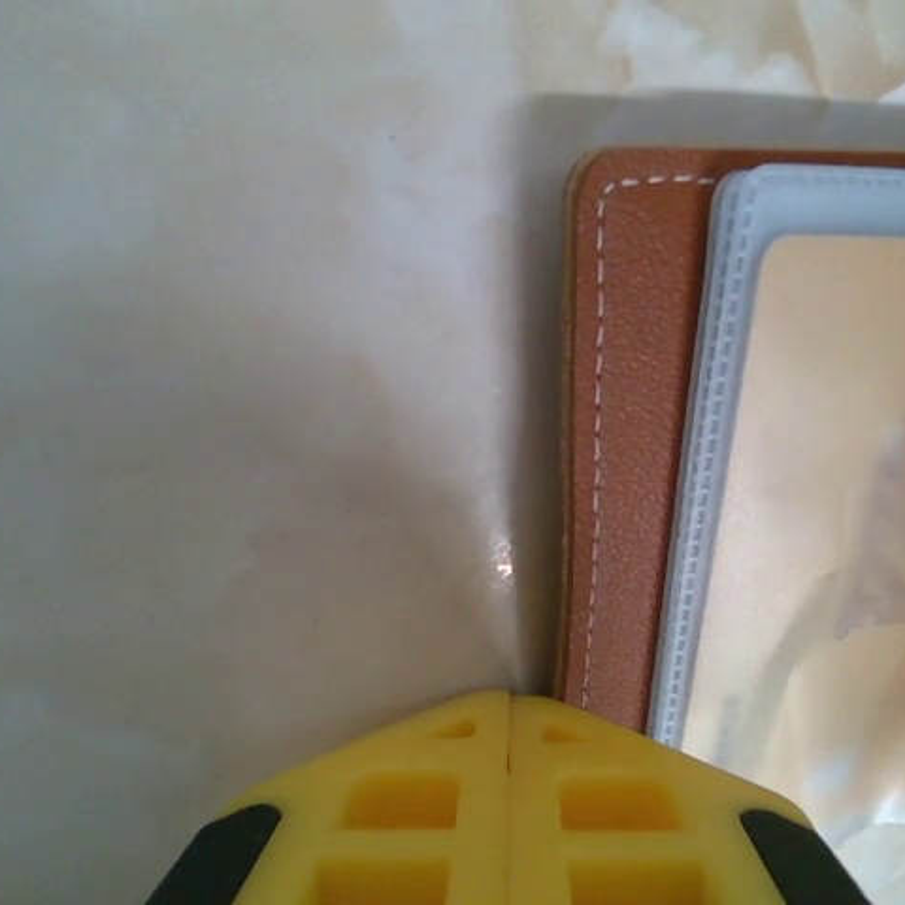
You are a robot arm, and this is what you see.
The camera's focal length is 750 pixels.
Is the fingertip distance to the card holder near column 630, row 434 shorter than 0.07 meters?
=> Yes.
